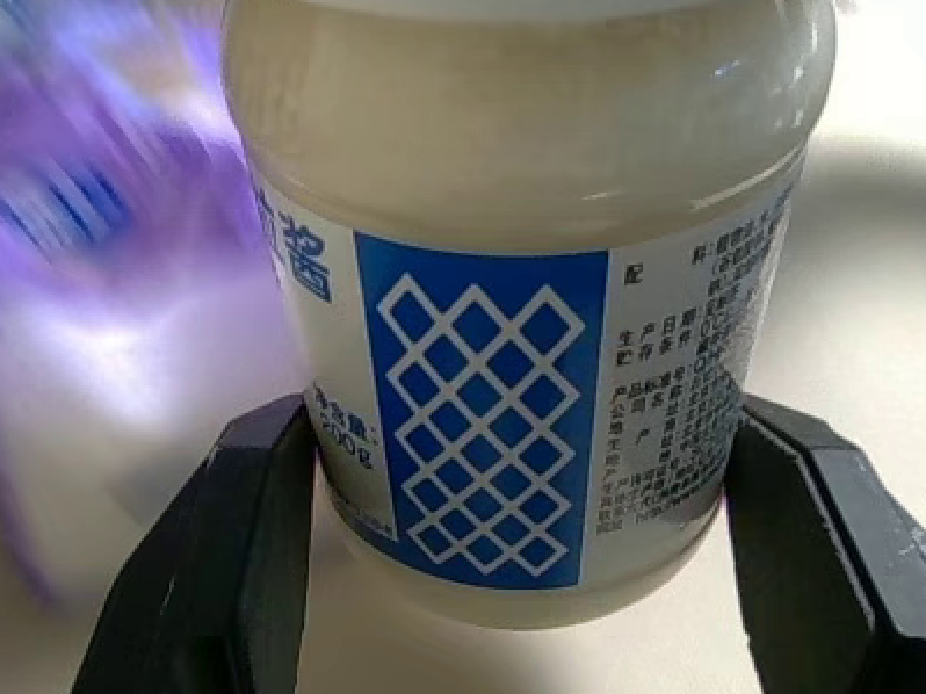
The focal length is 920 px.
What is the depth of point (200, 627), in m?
0.073
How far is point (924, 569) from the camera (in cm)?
7.6
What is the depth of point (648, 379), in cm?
8.2
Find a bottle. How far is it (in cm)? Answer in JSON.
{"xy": [532, 49], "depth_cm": 6.4}
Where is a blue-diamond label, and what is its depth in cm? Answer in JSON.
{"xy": [527, 411], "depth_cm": 8.3}
